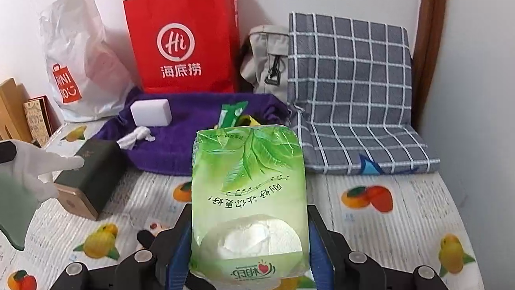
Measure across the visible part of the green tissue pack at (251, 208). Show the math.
Physical span ≈ 5.1 cm
Edges: (192, 208), (306, 208)
Span in pixels = 306 − 192 = 114 px
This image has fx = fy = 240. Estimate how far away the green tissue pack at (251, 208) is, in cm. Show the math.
Depth = focal length × physical span / span in pixels = 240 × 5.1 / 114 = 10.7 cm
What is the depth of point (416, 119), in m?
0.580
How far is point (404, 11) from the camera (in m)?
0.457
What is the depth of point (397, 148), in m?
0.368
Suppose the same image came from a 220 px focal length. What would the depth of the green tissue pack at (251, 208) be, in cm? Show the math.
Depth = focal length × physical span / span in pixels = 220 × 5.1 / 114 = 9.8 cm
